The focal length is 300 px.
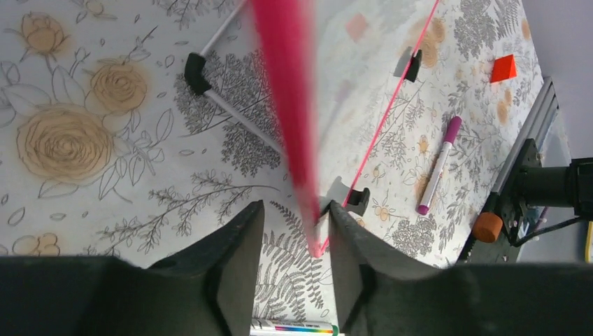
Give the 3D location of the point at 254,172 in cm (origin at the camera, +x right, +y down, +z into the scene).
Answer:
(-3.1, 0.1, 21.5)

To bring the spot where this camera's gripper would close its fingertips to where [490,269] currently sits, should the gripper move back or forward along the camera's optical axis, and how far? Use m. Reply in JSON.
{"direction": "back", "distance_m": 0.115}

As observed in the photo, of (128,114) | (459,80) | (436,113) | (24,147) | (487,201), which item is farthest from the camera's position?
(487,201)

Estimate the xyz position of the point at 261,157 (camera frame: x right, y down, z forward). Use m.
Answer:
(-0.027, -0.010, 0.218)

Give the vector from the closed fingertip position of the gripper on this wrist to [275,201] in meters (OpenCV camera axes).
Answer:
(-0.014, 0.004, 0.075)

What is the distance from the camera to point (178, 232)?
182 mm

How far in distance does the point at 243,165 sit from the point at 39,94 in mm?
115

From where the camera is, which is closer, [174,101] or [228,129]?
[174,101]

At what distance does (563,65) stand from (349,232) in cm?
77.5

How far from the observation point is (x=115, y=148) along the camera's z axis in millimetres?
165

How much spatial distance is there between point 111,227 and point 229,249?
0.361ft

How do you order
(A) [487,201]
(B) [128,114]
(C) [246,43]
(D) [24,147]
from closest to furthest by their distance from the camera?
(D) [24,147] → (B) [128,114] → (C) [246,43] → (A) [487,201]

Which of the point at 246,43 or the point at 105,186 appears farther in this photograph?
the point at 246,43

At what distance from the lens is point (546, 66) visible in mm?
629

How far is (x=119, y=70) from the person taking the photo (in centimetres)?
16.7

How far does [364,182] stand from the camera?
281 millimetres

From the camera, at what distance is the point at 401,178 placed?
31.6cm

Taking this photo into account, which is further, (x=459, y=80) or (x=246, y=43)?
(x=459, y=80)

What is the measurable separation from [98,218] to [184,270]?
0.393ft

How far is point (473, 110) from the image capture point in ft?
1.383

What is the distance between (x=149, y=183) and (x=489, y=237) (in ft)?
1.337

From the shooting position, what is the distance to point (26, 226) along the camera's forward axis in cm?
14.2

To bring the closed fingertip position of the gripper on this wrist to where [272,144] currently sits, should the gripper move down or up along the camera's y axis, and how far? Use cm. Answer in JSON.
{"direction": "up", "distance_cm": 3.9}

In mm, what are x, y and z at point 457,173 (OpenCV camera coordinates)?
(206, 3, 386)

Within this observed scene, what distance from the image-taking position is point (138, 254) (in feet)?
0.555

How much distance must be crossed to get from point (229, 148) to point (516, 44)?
1.928ft

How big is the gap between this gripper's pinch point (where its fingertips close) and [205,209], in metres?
0.072
